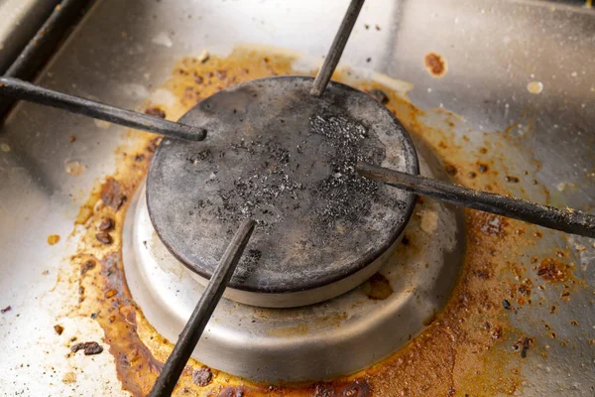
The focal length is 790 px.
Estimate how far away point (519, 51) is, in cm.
25.9
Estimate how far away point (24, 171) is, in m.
0.244
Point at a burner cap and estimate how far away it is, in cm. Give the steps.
Pixel: (284, 190)
Edges: (147, 199), (416, 172)
Apparent size = √((416 - 147)² + (199 - 172)²) = 270 px
Actual size ≈ 7.4 cm
Depth = focal length · actual size / apparent size = 790 · 7.4 / 270 = 21.7 cm
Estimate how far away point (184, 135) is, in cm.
22.2
